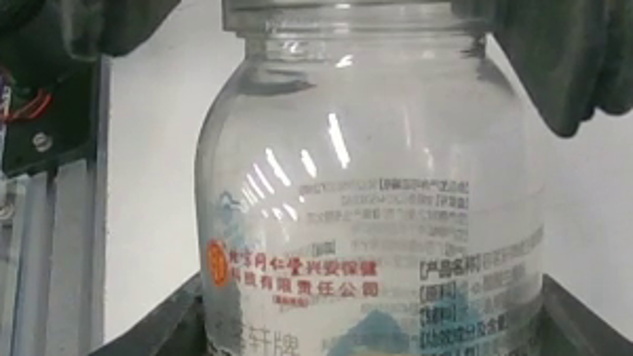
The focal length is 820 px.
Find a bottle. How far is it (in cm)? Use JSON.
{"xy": [372, 228], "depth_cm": 9.9}
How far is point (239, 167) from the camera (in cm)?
10.2
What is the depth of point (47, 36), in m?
0.581
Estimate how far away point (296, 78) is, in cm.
10.1
